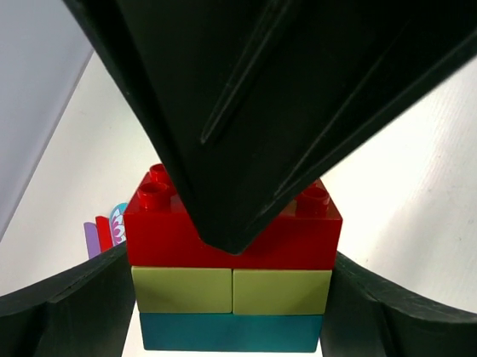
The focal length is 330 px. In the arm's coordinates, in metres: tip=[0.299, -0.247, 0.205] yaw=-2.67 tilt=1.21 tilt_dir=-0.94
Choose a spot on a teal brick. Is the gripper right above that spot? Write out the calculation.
Teal brick: pixel (230, 331)
Where the gripper would land: (222, 247)
Gap right in the image ≈ 0.012 m
Gap up in the image ≈ -0.035 m
Image right, in the arm's axes = (cos(yaw), sin(yaw)) = (cos(-2.67), sin(-2.67)) = (-0.891, -0.454)
Image up, in the arm's axes = (-sin(yaw), cos(yaw)) = (0.454, -0.891)
Move = gap right × image right + gap up × image up = 0.012 × (-0.891, -0.454) + (-0.035) × (0.454, -0.891) = (-0.027, 0.026) m
Goal = tip + move = (0.299, -0.247) + (-0.027, 0.026) = (0.272, -0.221) m
Length of the move = √((-0.027)² + 0.026²) = 0.037 m
Lined up (within 0.02 m)? 0.037 ≥ 0.02, so no
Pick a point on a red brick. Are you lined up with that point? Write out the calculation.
Red brick: pixel (307, 235)
Where the gripper would land: (222, 247)
Gap right in the image ≈ 0.045 m
Gap up in the image ≈ -0.007 m, after correcting for the viewing angle (in raw pixels, the point is above the landing spot)
Image right, in the arm's axes = (cos(yaw), sin(yaw)) = (cos(-2.67), sin(-2.67)) = (-0.891, -0.454)
Image up, in the arm's axes = (-sin(yaw), cos(yaw)) = (0.454, -0.891)
Move = gap right × image right + gap up × image up = 0.045 × (-0.891, -0.454) + (-0.007) × (0.454, -0.891) = (-0.043, -0.014) m
Goal = tip + move = (0.299, -0.247) + (-0.043, -0.014) = (0.256, -0.261) m
Length of the move = √((-0.043)² + (-0.014)²) = 0.045 m
Lined up (within 0.02 m)? 0.045 ≥ 0.02, so no
